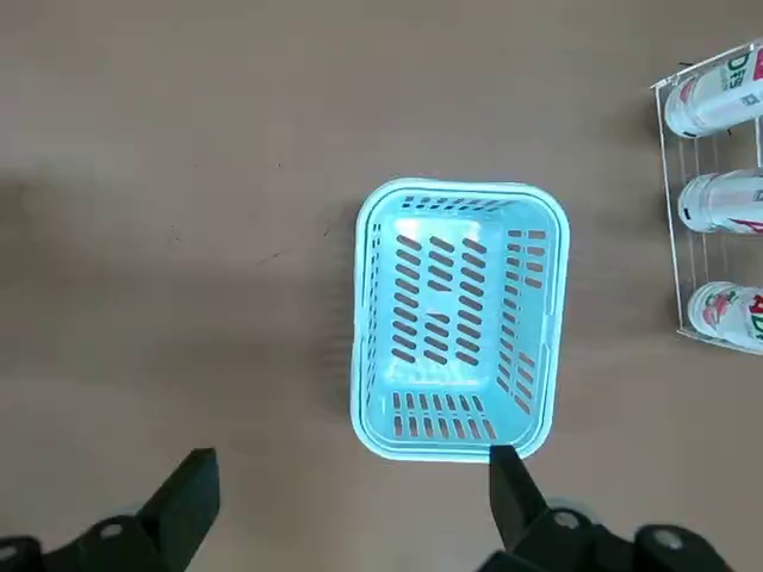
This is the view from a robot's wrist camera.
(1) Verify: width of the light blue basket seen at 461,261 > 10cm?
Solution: Yes.
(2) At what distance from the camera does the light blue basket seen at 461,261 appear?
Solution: 0.582m.
